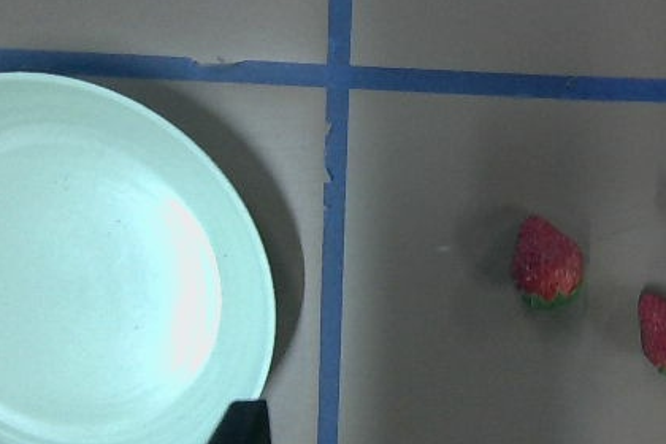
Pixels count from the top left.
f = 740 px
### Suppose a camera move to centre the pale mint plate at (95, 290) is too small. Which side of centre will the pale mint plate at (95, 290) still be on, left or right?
left

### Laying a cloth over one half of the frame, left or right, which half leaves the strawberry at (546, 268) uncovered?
left

